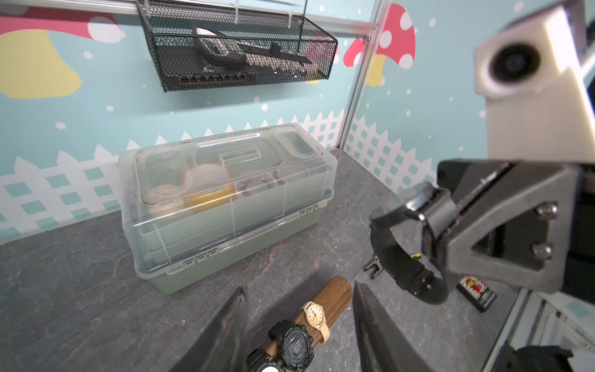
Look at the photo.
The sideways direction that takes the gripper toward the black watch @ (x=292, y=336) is left.
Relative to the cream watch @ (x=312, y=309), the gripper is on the left.
